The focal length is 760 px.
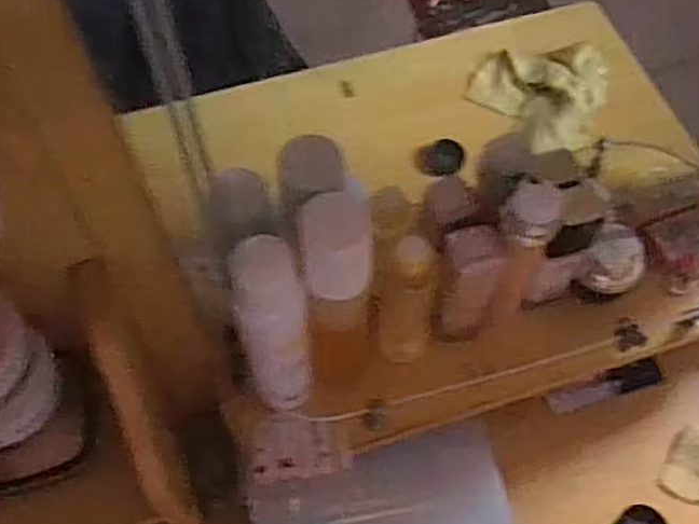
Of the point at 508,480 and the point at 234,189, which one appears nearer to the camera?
the point at 234,189

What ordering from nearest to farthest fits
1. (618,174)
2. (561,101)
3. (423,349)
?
(423,349) → (618,174) → (561,101)

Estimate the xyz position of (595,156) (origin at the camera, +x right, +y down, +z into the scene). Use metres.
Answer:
(0.206, -0.088, 0.642)

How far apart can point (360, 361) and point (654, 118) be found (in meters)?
0.468

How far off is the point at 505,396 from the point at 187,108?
447 mm

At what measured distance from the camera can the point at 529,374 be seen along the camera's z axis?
55.2 centimetres

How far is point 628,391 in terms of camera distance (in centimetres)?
65.3

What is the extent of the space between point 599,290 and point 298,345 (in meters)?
0.238

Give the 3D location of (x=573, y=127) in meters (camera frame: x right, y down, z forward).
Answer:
(0.232, -0.139, 0.797)

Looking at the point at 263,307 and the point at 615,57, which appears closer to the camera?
the point at 263,307

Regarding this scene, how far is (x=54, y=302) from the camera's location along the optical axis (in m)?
0.422

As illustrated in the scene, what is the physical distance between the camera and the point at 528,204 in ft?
1.537

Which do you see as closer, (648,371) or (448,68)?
(648,371)

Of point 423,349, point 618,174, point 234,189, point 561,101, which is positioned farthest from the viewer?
point 561,101

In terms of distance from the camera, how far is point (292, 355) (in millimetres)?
477

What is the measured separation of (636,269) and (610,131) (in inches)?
10.87

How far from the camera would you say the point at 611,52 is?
33.58 inches

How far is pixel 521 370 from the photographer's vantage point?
550 millimetres

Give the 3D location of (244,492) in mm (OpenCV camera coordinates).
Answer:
(-76, 167, 547)

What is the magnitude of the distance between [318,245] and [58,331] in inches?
6.10

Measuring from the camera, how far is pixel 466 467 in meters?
0.581

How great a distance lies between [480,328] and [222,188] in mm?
229

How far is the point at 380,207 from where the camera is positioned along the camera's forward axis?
498 millimetres
